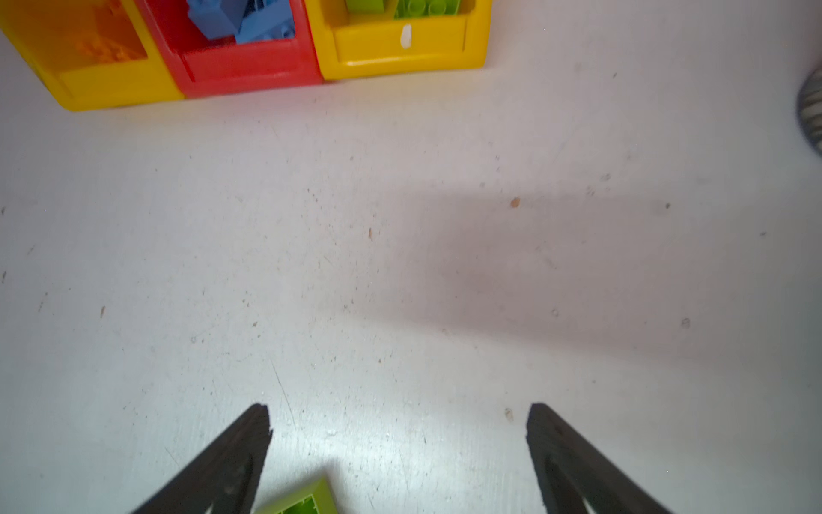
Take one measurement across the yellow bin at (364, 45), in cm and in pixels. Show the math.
Physical size ≈ 12.5 cm
Edges: (313, 39), (487, 39)
Apparent size = 487 - 313 = 174 px
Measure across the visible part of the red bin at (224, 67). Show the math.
Physical size ≈ 12.2 cm
Edges: (159, 48), (314, 48)
Apparent size = 314 - 159 = 155 px
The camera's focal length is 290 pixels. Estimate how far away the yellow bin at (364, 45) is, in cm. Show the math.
Depth = focal length * physical size / apparent size = 290 * 12.5 / 174 = 20.8 cm
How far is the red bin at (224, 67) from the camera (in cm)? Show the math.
Depth = focal length * physical size / apparent size = 290 * 12.2 / 155 = 22.8 cm
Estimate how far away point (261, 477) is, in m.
0.208
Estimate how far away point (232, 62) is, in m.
0.224
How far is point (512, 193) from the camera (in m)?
0.219
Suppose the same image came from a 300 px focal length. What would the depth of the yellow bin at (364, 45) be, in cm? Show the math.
Depth = focal length * physical size / apparent size = 300 * 12.5 / 174 = 21.6 cm
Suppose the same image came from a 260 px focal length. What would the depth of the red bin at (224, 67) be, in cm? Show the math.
Depth = focal length * physical size / apparent size = 260 * 12.2 / 155 = 20.5 cm
